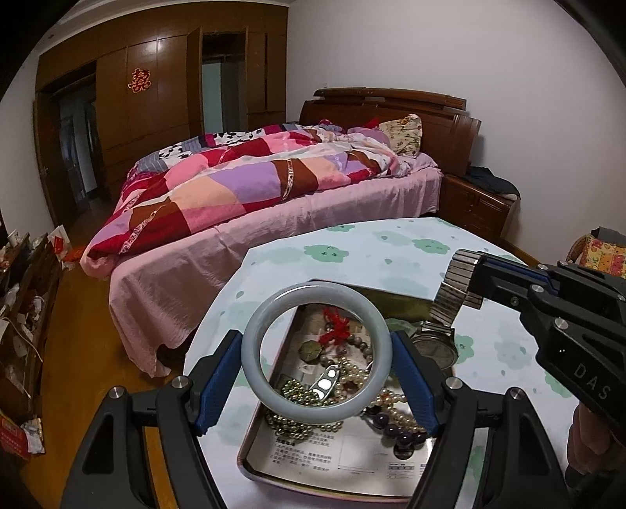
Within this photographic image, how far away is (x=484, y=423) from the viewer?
55mm

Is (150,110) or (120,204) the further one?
(150,110)

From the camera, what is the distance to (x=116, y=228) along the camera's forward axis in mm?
585

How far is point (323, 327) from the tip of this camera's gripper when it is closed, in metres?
0.129

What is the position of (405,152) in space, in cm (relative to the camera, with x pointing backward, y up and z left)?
(-147.0, 82.7, -63.2)

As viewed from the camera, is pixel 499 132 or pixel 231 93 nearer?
pixel 499 132

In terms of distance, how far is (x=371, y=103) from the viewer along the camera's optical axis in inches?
71.45

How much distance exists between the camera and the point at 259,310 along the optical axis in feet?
0.379

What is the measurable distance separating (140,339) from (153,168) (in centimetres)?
107.8

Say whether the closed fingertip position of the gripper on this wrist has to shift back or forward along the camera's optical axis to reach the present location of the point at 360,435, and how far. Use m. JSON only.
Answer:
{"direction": "forward", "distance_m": 0.031}

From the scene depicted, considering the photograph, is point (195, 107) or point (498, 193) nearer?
point (498, 193)

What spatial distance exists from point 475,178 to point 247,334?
1799mm

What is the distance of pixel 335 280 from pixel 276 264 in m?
0.088

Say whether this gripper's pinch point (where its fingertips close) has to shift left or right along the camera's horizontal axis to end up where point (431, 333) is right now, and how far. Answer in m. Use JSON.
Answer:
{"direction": "right", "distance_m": 0.065}

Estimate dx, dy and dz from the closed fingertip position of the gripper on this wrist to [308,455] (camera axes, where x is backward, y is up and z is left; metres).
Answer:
(-0.015, -0.108, 0.005)

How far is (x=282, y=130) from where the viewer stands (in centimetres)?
196.0

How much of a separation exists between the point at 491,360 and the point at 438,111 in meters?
1.907

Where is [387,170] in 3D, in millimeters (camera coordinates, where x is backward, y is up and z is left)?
(-1230, 561, -403)

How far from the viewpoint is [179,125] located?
2246 mm

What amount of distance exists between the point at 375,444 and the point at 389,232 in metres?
0.351

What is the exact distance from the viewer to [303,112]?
2466 millimetres

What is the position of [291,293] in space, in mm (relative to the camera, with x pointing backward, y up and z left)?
(-120, -11, 12)

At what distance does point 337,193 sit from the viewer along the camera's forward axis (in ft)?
3.316

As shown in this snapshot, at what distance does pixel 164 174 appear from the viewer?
0.979m

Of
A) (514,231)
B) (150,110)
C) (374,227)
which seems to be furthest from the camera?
(150,110)

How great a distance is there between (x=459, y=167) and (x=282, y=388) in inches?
71.10

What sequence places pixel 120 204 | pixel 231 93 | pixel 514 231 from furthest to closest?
pixel 231 93
pixel 514 231
pixel 120 204
